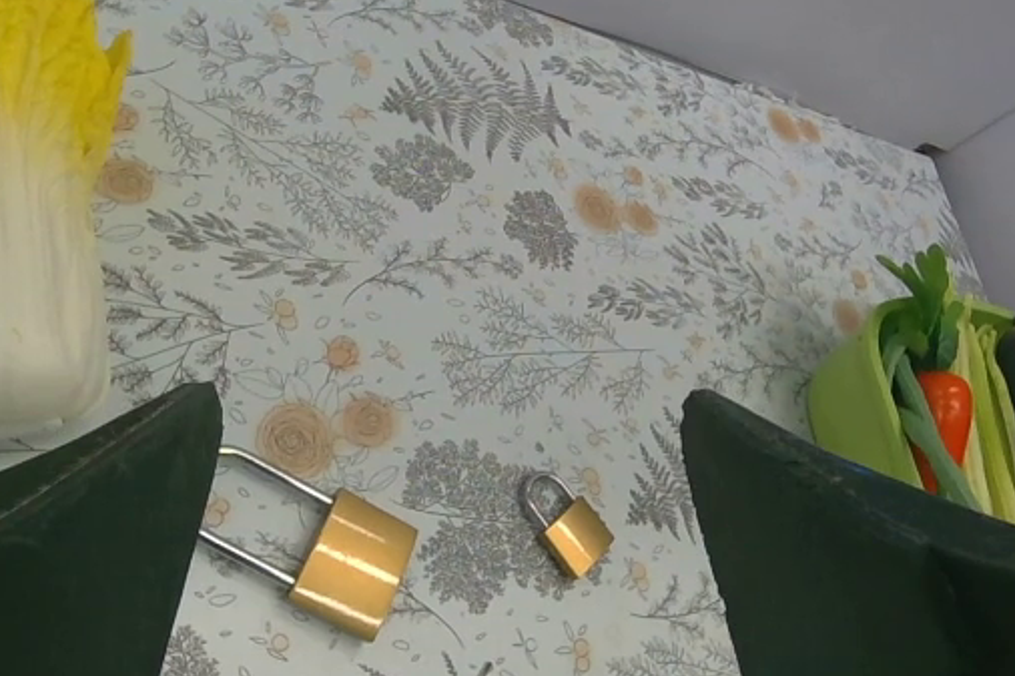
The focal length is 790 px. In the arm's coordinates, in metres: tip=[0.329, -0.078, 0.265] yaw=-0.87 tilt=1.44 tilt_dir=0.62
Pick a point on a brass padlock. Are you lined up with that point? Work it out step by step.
Brass padlock: pixel (580, 538)
Spot straight below the gripper: (176, 609)
Error right in the image ≈ 0.201 m
Error up in the image ≈ 0.053 m
Image right, in the arm's axes = (cos(yaw), sin(yaw)) = (cos(-0.87), sin(-0.87)) = (0.645, -0.764)
Image up, in the arm's axes = (-sin(yaw), cos(yaw)) = (0.764, 0.645)
Move = error right · image right + error up · image up = 0.201 · (0.645, -0.764) + 0.053 · (0.764, 0.645) = (0.170, -0.119) m
Target = tip + move = (0.329, -0.078) + (0.170, -0.119) = (0.499, -0.197) m
Distance to move = √(0.170² + (-0.119)²) = 0.208 m
Lined up (within 0.02 m)? 0.208 ≥ 0.02, so no
